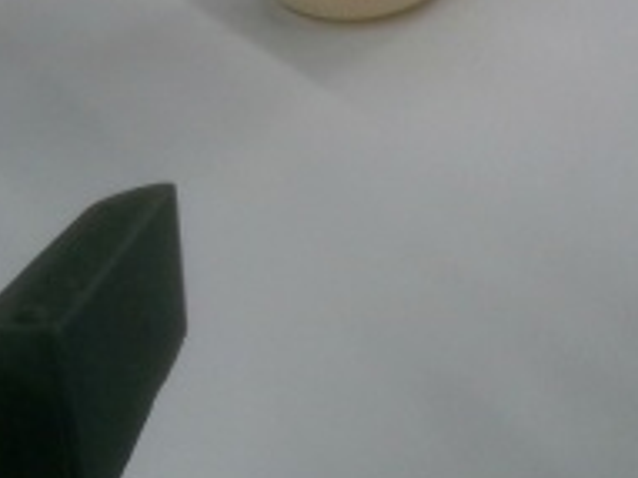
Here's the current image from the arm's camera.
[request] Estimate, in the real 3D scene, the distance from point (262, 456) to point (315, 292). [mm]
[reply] Approximately 54 mm.
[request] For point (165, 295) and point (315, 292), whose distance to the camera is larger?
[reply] It's point (315, 292).
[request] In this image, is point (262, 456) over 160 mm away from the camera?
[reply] yes
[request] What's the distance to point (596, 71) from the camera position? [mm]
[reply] Its depth is about 288 mm.
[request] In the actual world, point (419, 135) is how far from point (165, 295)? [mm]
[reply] approx 195 mm
